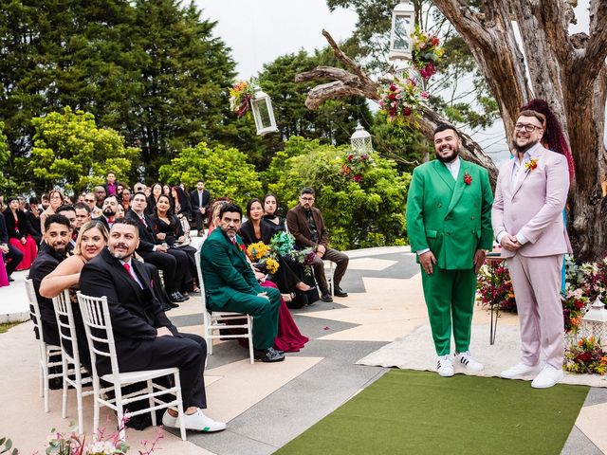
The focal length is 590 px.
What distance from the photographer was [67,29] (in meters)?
27.6

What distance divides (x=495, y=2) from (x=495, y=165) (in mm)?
1882

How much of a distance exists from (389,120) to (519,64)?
154 cm

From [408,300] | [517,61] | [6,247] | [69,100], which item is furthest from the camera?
[69,100]

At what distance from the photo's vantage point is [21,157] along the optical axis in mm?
25484

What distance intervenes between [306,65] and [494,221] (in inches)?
1113

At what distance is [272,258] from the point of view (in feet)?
23.0

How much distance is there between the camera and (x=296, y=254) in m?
7.71

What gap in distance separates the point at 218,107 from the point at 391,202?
2057 centimetres

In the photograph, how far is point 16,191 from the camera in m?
24.2

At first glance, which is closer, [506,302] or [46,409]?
[46,409]

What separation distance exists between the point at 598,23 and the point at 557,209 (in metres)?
2.37

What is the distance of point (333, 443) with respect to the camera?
3.62 meters

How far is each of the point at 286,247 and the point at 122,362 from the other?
137 inches

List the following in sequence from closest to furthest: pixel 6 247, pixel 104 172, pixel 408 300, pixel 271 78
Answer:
pixel 408 300 → pixel 6 247 → pixel 104 172 → pixel 271 78

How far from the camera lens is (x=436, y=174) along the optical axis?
15.6 feet

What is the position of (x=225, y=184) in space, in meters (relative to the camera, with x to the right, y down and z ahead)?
(-3.14, -1.73, 23.66)

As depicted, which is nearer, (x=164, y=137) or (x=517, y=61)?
(x=517, y=61)

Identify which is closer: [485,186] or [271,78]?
[485,186]

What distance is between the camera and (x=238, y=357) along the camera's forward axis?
18.7 ft

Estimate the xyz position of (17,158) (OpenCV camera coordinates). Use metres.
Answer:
(-12.13, -2.92, 25.03)

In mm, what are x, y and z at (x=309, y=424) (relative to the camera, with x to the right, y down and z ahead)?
(41, 1315, 3943)

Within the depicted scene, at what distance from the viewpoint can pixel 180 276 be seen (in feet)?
28.7
